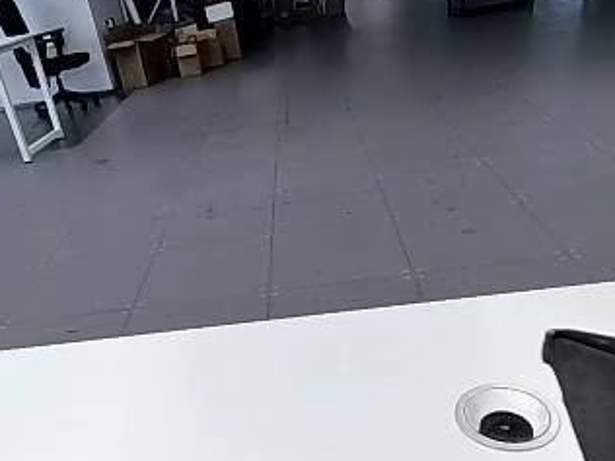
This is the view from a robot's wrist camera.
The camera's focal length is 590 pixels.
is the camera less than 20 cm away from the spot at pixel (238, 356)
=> Nope
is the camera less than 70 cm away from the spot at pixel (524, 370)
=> Yep
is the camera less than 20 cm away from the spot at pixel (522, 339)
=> Nope
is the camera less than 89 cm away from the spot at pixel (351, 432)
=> Yep
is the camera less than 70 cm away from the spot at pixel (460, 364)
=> Yep
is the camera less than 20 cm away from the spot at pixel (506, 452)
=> Nope
